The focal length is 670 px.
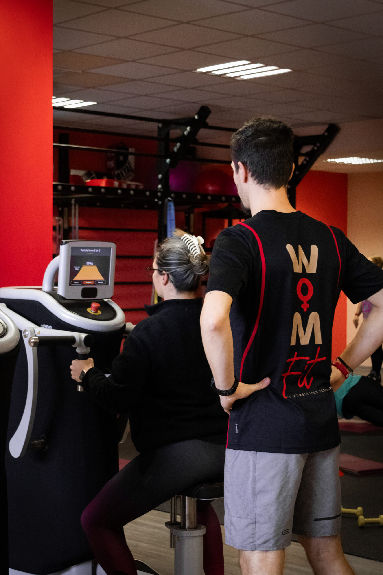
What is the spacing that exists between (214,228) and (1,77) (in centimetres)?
597

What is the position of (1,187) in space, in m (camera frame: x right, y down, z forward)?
(-0.83, -0.44, 2.91)

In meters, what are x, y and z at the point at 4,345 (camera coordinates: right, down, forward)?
(-0.40, 0.12, 1.42)

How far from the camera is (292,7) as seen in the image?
13.1ft

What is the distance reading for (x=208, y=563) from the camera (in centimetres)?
230

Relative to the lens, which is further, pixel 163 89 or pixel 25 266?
pixel 163 89

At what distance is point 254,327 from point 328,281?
9.7 inches

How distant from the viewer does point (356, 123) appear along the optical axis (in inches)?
300

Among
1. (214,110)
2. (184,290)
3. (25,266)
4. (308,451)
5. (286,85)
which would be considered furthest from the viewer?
(214,110)

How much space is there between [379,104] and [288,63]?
1.85 m

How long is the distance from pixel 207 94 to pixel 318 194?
421 centimetres

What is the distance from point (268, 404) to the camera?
158 centimetres

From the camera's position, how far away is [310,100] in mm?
6516

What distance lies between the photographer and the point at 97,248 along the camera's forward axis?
232cm

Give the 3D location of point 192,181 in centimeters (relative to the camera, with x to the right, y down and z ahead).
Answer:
(1, -122, 772)

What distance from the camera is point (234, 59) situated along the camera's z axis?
16.8 ft

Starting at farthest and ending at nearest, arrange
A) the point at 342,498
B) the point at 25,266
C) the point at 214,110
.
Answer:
the point at 214,110 > the point at 342,498 > the point at 25,266

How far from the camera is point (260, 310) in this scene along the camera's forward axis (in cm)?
158

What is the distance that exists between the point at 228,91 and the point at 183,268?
4.42 m

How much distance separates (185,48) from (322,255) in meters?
3.60

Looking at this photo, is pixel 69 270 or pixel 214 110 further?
pixel 214 110

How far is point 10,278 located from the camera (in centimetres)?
291

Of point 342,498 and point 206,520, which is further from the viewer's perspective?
point 342,498
